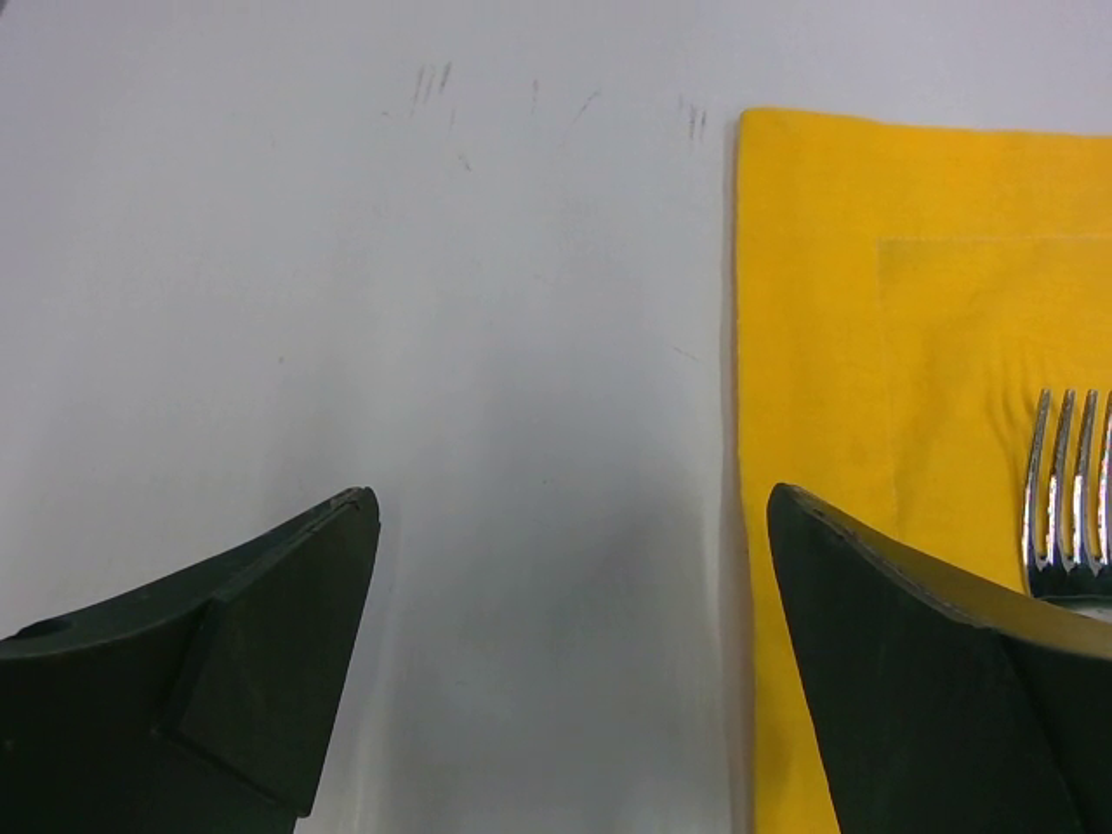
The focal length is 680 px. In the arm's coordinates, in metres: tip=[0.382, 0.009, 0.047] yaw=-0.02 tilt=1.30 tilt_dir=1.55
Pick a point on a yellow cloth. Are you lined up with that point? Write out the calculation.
Yellow cloth: pixel (925, 270)
Going straight down, the gripper lands at: (568, 541)
Error right in the picture ~ 0.109 m
Error up in the picture ~ 0.084 m
Picture right, in the arm's axes = (cos(yaw), sin(yaw)) = (cos(-0.02), sin(-0.02)) = (1.000, -0.020)
Picture up, in the arm's axes = (-sin(yaw), cos(yaw)) = (0.020, 1.000)
Move = error right * picture right + error up * picture up = 0.109 * (1.000, -0.020) + 0.084 * (0.020, 1.000) = (0.111, 0.082) m
Target = tip + move = (0.382, 0.009) + (0.111, 0.082) = (0.493, 0.091) m
Distance to move = sqrt(0.111**2 + 0.082**2) = 0.138 m
Lined up (within 0.02 m)? 0.138 >= 0.02, so no
